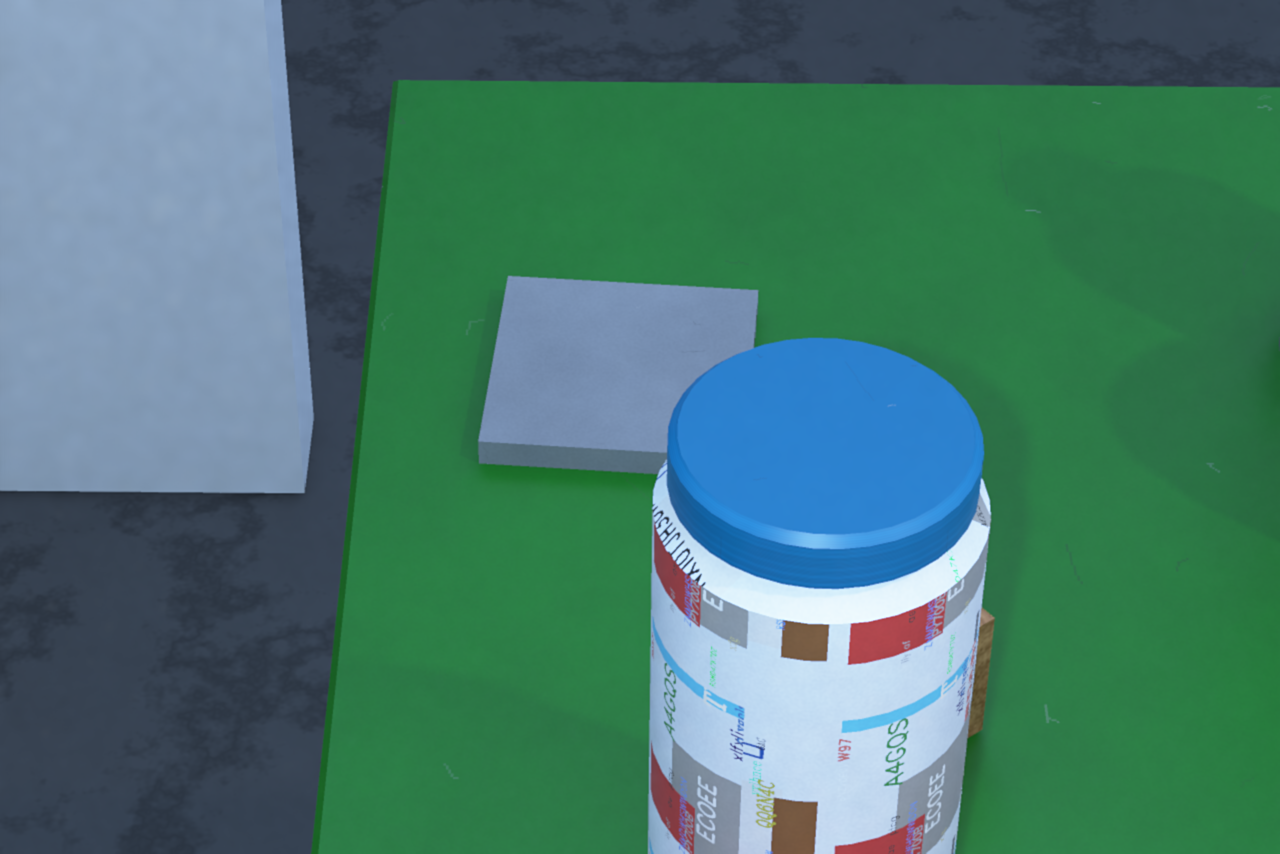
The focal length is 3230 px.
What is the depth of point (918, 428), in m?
0.660
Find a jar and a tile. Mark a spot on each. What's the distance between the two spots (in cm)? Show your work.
Jar: at (814, 605), depth ≈ 64.6 cm
Tile: at (602, 369), depth ≈ 89.7 cm
Difference in the image plane ≈ 6.9 cm
Depth difference = 89.7 - 64.6 = 25.1 cm
Distance = √(difference in the image plane² + depth difference²) = √(6.9² + 25.1²) = 26.0 cm
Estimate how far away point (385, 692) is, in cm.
81.4
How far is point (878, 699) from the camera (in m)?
0.663
